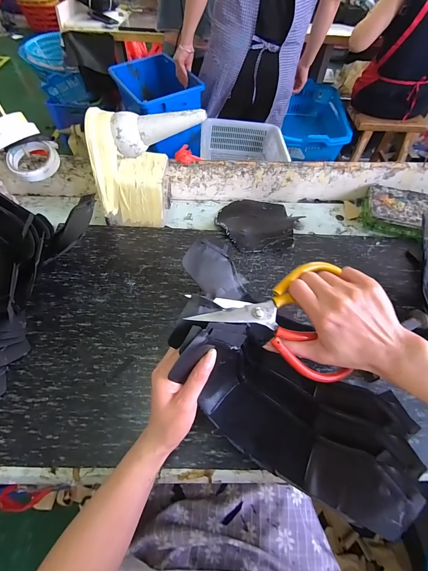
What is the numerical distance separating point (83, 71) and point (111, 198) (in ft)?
5.55

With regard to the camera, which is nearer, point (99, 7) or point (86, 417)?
point (86, 417)

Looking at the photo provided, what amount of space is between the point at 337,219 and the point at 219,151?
0.87 meters

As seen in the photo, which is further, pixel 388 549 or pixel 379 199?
pixel 388 549

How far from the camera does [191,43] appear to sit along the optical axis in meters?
1.01

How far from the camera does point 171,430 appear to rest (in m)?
0.28

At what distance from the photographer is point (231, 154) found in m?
1.31

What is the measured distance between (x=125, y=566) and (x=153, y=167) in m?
0.64

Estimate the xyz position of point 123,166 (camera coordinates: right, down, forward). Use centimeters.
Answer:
(-16.7, -21.9, 49.4)

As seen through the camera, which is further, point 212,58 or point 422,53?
point 422,53

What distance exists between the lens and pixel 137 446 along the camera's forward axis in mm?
299

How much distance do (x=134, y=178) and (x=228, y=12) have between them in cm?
87.0

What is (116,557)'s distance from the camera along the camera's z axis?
299mm

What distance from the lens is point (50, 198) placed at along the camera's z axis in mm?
625

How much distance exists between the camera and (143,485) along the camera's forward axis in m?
0.30

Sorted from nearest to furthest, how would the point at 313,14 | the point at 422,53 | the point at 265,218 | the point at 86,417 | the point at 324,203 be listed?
1. the point at 86,417
2. the point at 265,218
3. the point at 324,203
4. the point at 313,14
5. the point at 422,53

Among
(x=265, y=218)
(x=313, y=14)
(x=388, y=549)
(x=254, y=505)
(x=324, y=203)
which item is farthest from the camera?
(x=313, y=14)

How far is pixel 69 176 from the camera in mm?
596

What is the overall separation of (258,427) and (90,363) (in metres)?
0.25

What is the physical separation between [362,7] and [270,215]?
6.164 feet

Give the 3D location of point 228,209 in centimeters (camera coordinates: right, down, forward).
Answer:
(3.2, -17.5, 61.6)

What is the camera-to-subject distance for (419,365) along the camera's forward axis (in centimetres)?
25.4

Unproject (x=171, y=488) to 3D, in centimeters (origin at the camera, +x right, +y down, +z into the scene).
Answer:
(-7.8, 36.6, 50.7)
